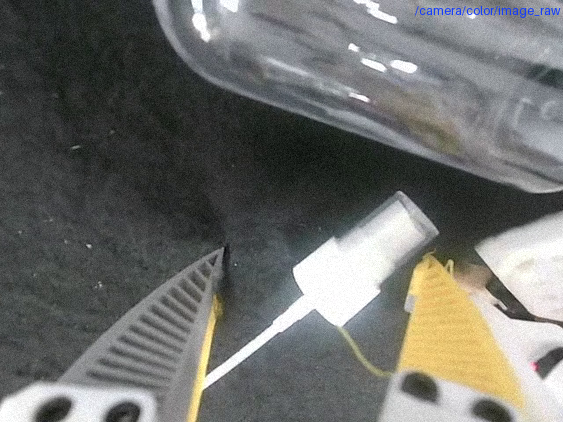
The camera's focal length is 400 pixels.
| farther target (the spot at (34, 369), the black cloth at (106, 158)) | spot at (34, 369) |
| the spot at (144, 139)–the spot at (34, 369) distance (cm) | 11 |
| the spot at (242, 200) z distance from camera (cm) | 13 |
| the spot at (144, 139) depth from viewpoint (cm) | 12 |
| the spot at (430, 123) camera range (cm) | 12 |
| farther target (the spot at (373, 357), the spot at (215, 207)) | spot at (373, 357) |
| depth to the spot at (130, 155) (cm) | 13 |
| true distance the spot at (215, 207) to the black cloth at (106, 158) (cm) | 4 |
